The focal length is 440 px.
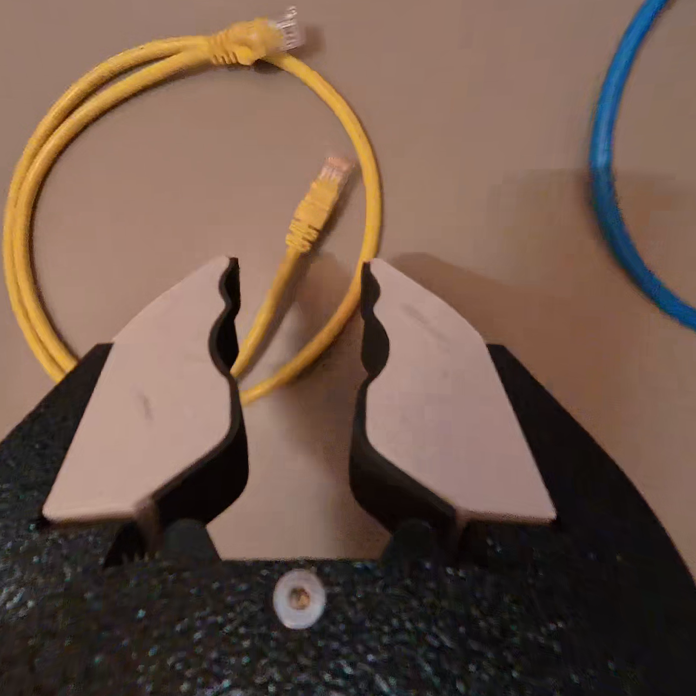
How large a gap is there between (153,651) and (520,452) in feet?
0.188

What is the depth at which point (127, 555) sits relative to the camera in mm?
62

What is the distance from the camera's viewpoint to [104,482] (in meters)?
0.064

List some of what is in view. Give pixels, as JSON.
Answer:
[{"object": "blue cord", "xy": [603, 173]}, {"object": "yellow cord", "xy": [23, 208]}]

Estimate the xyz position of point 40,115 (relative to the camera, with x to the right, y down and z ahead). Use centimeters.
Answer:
(-14.6, -11.0, 17.9)

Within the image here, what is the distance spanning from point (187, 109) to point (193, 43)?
2.6 cm

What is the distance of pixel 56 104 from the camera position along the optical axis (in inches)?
6.73

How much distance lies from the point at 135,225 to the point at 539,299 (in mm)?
170

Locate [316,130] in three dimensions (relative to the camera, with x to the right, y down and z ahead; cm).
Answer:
(-1.4, -9.1, 16.9)

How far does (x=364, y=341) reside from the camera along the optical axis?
10.8 cm

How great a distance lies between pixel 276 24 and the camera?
14.9 centimetres

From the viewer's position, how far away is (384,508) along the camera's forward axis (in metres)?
0.079

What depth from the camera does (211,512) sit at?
2.93 inches

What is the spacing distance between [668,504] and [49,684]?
0.191 metres

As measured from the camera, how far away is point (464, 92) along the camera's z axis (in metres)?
0.162
